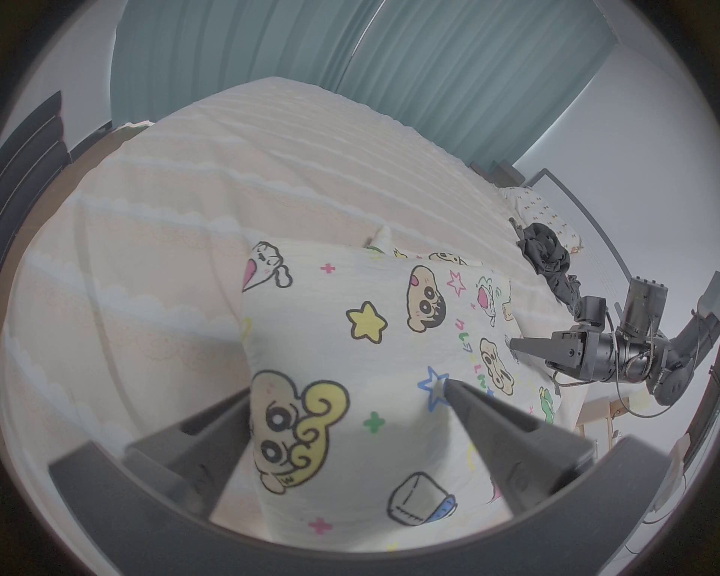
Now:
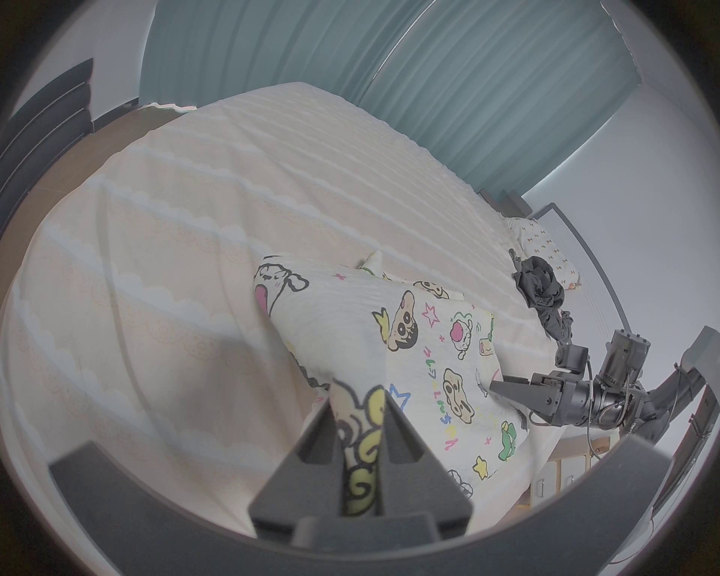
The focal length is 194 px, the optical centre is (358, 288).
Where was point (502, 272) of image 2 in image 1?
[507, 240]
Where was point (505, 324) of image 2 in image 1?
[519, 292]
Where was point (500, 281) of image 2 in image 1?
[507, 250]
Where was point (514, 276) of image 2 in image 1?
[519, 244]
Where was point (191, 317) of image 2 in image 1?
[186, 323]
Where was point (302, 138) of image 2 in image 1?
[285, 126]
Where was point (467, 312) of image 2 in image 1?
[488, 277]
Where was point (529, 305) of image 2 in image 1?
[537, 272]
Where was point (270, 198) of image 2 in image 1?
[260, 184]
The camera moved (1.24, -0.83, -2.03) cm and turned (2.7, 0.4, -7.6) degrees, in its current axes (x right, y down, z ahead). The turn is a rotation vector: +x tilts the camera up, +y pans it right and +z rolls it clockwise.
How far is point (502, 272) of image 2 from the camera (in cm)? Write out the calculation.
Match in image 1: (507, 240)
Lens distortion: too large to triangulate
Estimated depth ≈ 51.4 cm
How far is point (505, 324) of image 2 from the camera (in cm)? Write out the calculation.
Match in image 1: (519, 292)
Lens distortion: too large to triangulate
Estimated depth ≈ 35.4 cm
